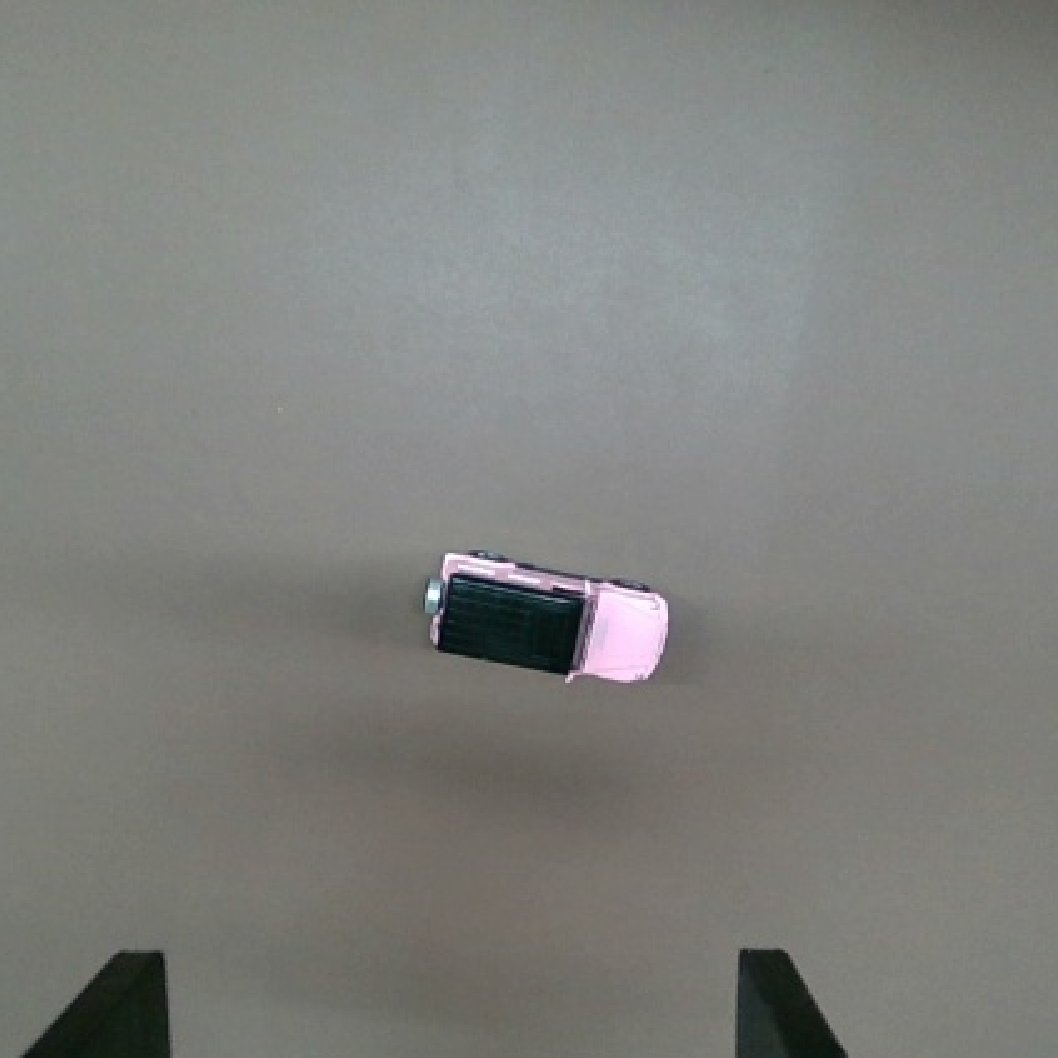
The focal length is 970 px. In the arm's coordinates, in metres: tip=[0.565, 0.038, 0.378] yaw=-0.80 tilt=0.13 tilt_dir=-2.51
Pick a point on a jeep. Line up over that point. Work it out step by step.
Jeep: pixel (546, 624)
Where the gripper would land: (506, 581)
Gap right in the picture ≈ 0.020 m
Gap up in the picture ≈ -0.021 m
Picture right, in the arm's axes = (cos(yaw), sin(yaw)) = (cos(-0.80), sin(-0.80)) = (0.697, -0.717)
Picture up, in the arm's axes = (-sin(yaw), cos(yaw)) = (0.717, 0.697)
Move = gap right · picture right + gap up · picture up = 0.020 · (0.697, -0.717) + (-0.021) · (0.717, 0.697) = (-0.001, -0.029) m
New position = tip + move = (0.565, 0.038) + (-0.001, -0.029) = (0.564, 0.009) m
Length of the move = √((-0.001)² + (-0.029)²) = 0.029 m
Lined up before moving (within 0.02 m)? 0.029 ≥ 0.02, so no
